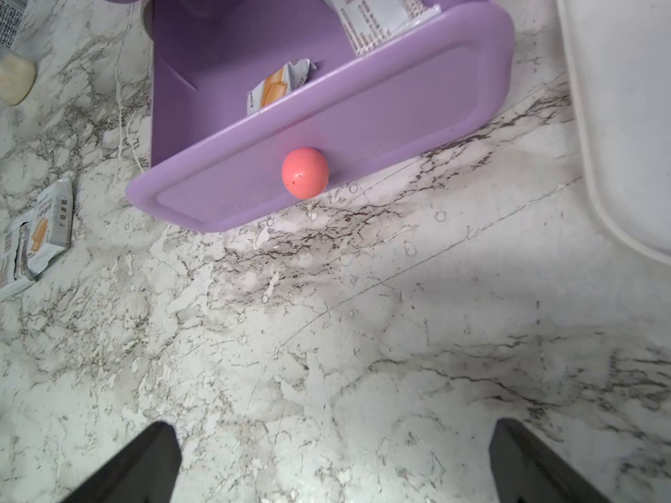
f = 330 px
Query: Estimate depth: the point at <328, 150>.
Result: Seen from the camera, the point at <328, 150> lies at a depth of 16.9 cm.
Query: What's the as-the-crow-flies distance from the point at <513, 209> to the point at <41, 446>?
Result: In the real scene, the point at <513, 209> and the point at <41, 446> are separated by 37.2 cm, point to point.
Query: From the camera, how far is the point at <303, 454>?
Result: The point at <303, 454> sits 17.2 cm from the camera.
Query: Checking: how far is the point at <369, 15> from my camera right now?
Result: In camera coordinates, the point at <369, 15> has a depth of 20.6 cm.
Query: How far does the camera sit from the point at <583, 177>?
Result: The estimated depth of the point at <583, 177> from the camera is 15.3 cm.
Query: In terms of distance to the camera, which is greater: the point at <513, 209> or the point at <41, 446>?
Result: Given the point at <513, 209> and the point at <41, 446>, the farther one from the lens is the point at <41, 446>.
